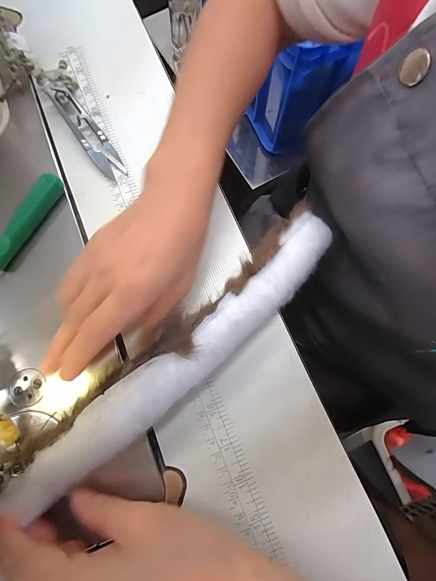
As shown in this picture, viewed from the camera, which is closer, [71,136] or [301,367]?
[301,367]

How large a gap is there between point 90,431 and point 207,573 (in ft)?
0.321

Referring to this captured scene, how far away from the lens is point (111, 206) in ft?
0.813

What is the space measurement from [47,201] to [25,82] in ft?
0.454

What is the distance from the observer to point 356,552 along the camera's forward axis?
0.185 metres

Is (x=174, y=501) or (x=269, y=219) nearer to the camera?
(x=174, y=501)

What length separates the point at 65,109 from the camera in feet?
0.865

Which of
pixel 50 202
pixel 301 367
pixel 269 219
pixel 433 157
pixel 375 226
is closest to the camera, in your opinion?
pixel 433 157

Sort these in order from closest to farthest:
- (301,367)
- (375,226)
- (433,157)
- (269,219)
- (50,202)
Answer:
1. (433,157)
2. (375,226)
3. (301,367)
4. (50,202)
5. (269,219)

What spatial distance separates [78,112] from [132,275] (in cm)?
20.3

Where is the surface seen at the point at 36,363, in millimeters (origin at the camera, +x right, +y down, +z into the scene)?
(-138, 56, 216)

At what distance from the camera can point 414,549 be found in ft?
0.651

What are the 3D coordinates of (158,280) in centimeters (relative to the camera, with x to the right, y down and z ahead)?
(-3.5, -0.6, 17.1)

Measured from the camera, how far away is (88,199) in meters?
0.249

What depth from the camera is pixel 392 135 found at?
6.55 inches

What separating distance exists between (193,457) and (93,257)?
151 millimetres

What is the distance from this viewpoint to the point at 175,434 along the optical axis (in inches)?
7.99

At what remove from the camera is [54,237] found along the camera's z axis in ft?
0.817

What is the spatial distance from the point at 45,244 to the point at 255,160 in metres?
0.428

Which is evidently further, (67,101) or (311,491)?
(67,101)

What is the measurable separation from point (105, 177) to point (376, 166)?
208mm

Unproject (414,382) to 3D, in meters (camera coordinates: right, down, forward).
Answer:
(0.149, 0.070, 0.223)

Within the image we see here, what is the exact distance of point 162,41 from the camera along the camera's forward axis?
59.8 centimetres
